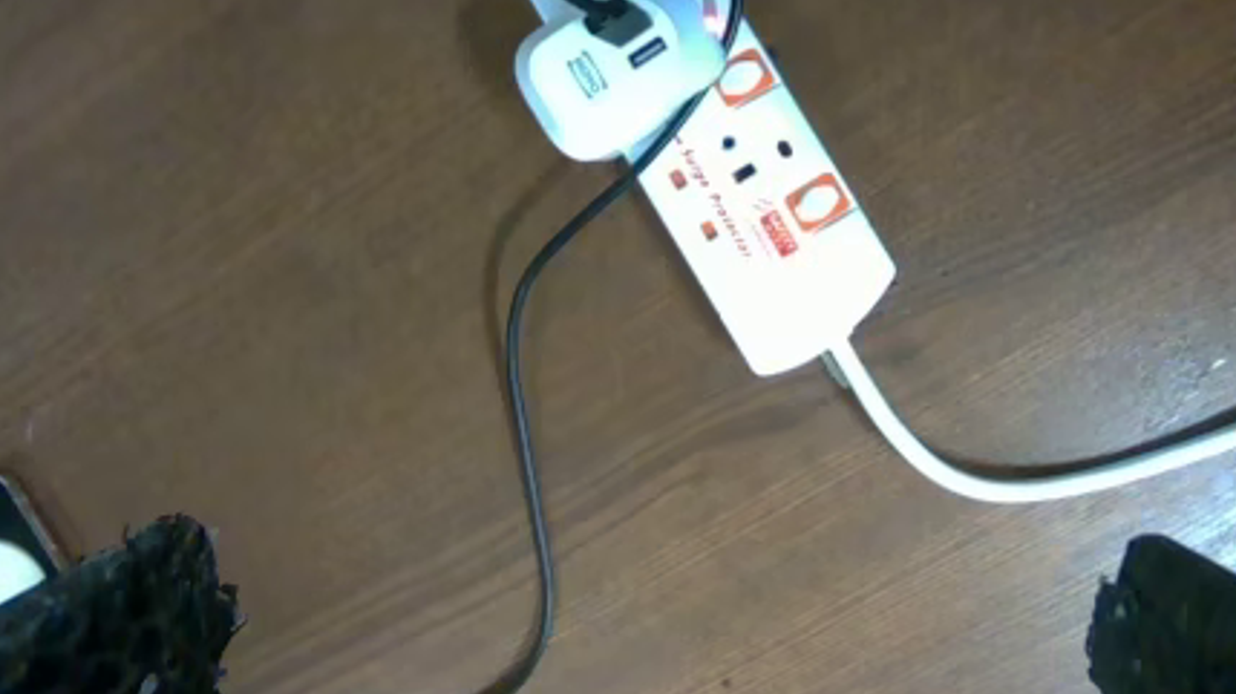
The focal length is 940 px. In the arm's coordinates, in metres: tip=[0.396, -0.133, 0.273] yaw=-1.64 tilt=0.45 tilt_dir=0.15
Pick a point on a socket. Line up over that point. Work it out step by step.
Socket: pixel (747, 188)
Where the gripper would land: (747, 328)
Offset right in the image ≈ 0.000 m
Offset up in the image ≈ 0.052 m
Image right, in the arm's axes = (cos(yaw), sin(yaw)) = (cos(-1.64), sin(-1.64)) = (-0.069, -0.998)
Image up, in the arm's axes = (-sin(yaw), cos(yaw)) = (0.998, -0.069)
Move = offset right × image right + offset up × image up = 0.000 × (-0.069, -0.998) + 0.052 × (0.998, -0.069) = (0.052, -0.004) m
Target = tip + move = (0.396, -0.133) + (0.052, -0.004) = (0.448, -0.137) m
Distance to move = √(0.052² + (-0.004)²) = 0.052 m
Lined up before moving (within 0.02 m)? 0.052 ≥ 0.02, so no
